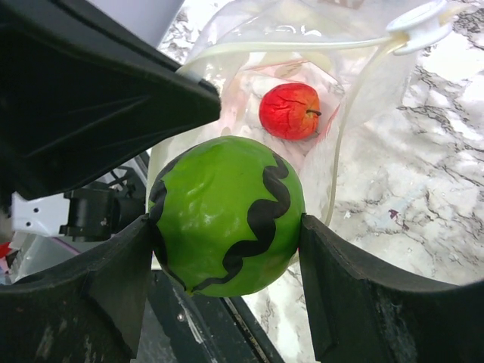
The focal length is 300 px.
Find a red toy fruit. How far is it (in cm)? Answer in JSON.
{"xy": [290, 113], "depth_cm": 33.5}
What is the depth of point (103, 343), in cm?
8.0
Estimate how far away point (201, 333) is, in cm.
42.2
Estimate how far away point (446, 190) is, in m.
0.275
